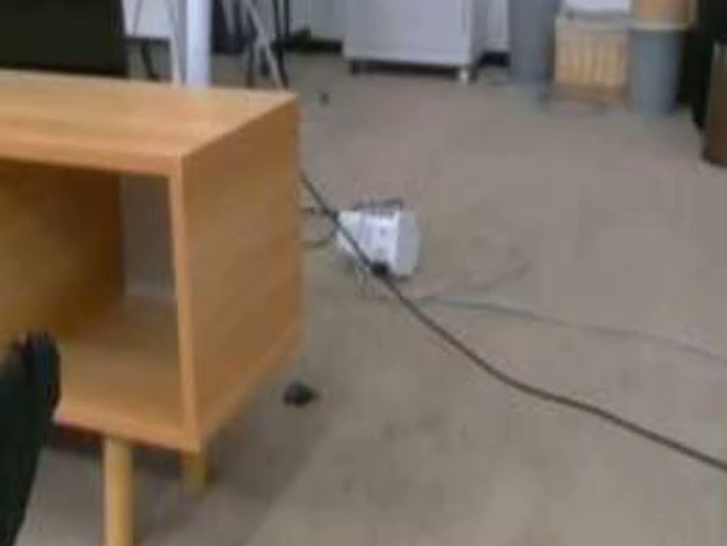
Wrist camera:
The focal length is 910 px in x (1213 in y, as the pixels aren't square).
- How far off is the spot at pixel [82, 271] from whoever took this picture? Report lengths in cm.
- 124.5 centimeters
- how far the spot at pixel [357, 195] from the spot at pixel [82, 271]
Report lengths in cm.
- 123.7 centimeters
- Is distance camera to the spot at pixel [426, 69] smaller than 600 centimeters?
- Yes
